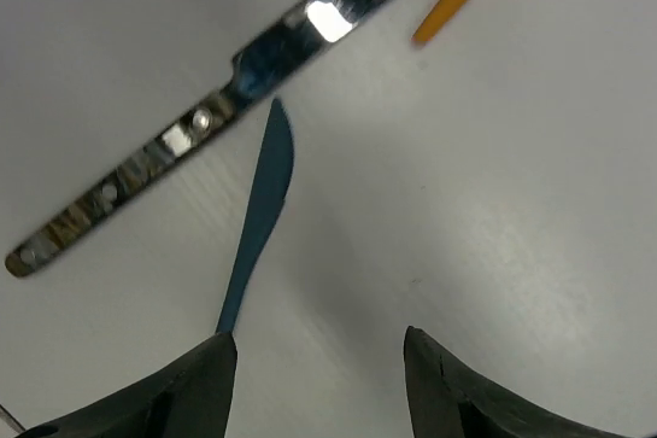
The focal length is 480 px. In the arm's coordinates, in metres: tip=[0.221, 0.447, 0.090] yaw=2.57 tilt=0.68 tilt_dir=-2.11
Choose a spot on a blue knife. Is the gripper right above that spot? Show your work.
Blue knife: at (257, 212)
Going straight down, the gripper lands at: (328, 296)
Offset right in the picture ≈ -0.029 m
Offset up in the picture ≈ 0.035 m
Picture right, in the arm's axes = (cos(yaw), sin(yaw)) = (cos(2.57), sin(2.57)) = (-0.841, 0.541)
Picture up, in the arm's axes = (-sin(yaw), cos(yaw)) = (-0.541, -0.841)
Move = offset right × picture right + offset up × picture up = -0.029 × (-0.841, 0.541) + 0.035 × (-0.541, -0.841) = (0.005, -0.045) m
Target = tip + move = (0.221, 0.447) + (0.005, -0.045) = (0.226, 0.402) m
Length of the move = √(0.005² + (-0.045)²) = 0.045 m
Lined up (within 0.02 m)? 0.045 ≥ 0.02, so no
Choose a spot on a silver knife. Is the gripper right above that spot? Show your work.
Silver knife: at (189, 128)
Going straight down, the gripper lands at: (328, 296)
Offset right in the picture ≈ -0.052 m
Offset up in the picture ≈ 0.069 m
Picture right, in the arm's axes = (cos(yaw), sin(yaw)) = (cos(2.57), sin(2.57)) = (-0.841, 0.541)
Picture up, in the arm's axes = (-sin(yaw), cos(yaw)) = (-0.541, -0.841)
Move = offset right × picture right + offset up × picture up = -0.052 × (-0.841, 0.541) + 0.069 × (-0.541, -0.841) = (0.006, -0.086) m
Target = tip + move = (0.221, 0.447) + (0.006, -0.086) = (0.227, 0.361) m
Length of the move = √(0.006² + (-0.086)²) = 0.086 m
Lined up (within 0.02 m)? 0.086 ≥ 0.02, so no
